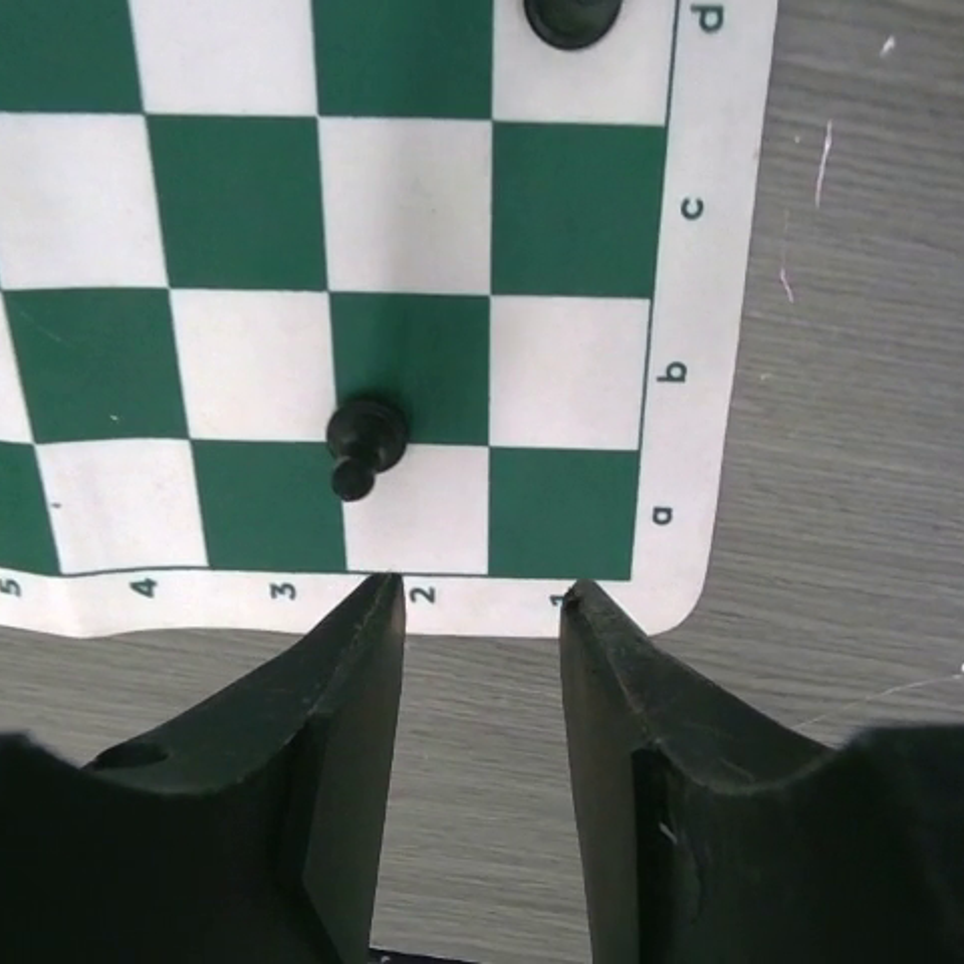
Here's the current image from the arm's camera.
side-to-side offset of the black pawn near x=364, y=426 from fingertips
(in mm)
I'd say 27 millimeters to the left.

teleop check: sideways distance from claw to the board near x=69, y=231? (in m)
Approximately 0.092 meters to the left.

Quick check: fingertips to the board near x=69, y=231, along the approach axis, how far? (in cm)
8.7 centimeters ahead.

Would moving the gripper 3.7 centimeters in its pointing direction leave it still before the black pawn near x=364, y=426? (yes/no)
Yes

